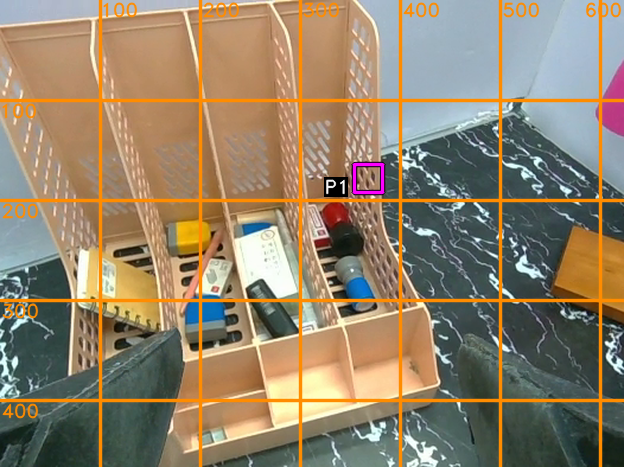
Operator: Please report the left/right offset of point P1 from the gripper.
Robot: Right: 4.8 cm.
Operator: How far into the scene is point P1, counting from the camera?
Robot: 51.2 cm.
